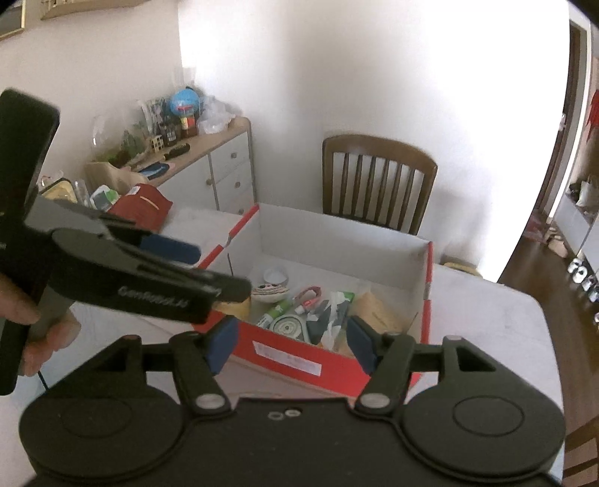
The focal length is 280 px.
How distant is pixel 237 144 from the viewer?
106.5 cm

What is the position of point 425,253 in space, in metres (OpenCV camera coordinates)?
(0.188, -0.003, 0.366)

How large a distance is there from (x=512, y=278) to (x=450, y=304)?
64.72 inches

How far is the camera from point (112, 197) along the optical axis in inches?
25.60

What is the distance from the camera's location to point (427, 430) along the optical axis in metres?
0.044

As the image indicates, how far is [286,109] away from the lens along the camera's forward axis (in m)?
1.023

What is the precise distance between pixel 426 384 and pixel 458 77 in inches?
37.78

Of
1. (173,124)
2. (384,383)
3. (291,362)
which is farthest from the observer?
(173,124)

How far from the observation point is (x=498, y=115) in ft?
2.314

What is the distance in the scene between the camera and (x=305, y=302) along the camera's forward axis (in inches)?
15.40

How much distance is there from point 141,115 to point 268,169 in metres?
0.617

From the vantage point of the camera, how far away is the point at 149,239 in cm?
19.8

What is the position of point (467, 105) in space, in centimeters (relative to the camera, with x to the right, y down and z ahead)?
(61.8, -53.6, 74.2)

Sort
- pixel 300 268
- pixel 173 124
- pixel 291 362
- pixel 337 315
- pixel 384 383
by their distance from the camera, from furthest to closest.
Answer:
1. pixel 173 124
2. pixel 300 268
3. pixel 337 315
4. pixel 291 362
5. pixel 384 383

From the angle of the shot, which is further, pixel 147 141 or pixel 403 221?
pixel 403 221

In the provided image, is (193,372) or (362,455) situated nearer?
(362,455)

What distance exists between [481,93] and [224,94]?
3.422 feet

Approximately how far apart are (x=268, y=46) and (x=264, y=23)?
0.343 feet

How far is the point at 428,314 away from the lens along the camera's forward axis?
26.9 centimetres

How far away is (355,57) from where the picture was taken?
0.795 m

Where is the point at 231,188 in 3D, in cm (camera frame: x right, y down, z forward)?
(-25.4, -27.8, 110.5)

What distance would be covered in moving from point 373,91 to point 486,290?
31.26 inches

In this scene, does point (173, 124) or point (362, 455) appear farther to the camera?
point (173, 124)
